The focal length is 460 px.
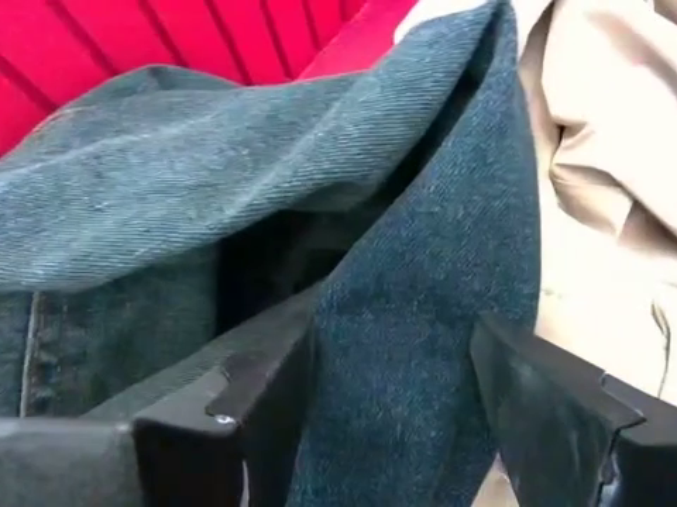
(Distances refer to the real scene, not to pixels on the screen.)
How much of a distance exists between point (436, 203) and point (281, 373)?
5.0cm

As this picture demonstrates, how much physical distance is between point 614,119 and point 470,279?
0.404 feet

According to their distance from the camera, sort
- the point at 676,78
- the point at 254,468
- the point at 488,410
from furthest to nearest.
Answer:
the point at 676,78 → the point at 488,410 → the point at 254,468

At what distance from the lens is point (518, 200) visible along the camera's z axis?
10.3 centimetres

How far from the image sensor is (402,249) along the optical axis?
0.330 ft

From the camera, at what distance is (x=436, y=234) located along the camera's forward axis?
10.1 cm

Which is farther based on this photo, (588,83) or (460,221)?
(588,83)

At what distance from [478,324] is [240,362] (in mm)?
55

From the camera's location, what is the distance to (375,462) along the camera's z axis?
0.10m

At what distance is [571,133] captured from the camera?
187 millimetres

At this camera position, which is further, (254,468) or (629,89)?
(629,89)

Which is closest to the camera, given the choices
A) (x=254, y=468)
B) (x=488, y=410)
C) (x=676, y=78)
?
(x=254, y=468)

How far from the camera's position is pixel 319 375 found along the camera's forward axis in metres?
0.10

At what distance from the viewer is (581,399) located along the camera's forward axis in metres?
0.07

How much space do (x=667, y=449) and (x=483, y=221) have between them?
0.197 ft

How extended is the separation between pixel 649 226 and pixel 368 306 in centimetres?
13.6

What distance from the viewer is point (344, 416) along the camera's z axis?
10.3 cm

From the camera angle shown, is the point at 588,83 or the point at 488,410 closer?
the point at 488,410

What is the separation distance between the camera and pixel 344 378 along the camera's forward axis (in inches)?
4.02

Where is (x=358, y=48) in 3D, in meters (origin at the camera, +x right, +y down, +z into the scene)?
(0.012, -0.119, 0.265)

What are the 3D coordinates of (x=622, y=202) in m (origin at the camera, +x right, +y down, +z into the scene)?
(0.109, -0.020, 0.172)

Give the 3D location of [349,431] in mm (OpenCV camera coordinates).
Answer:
(2, 41, 103)
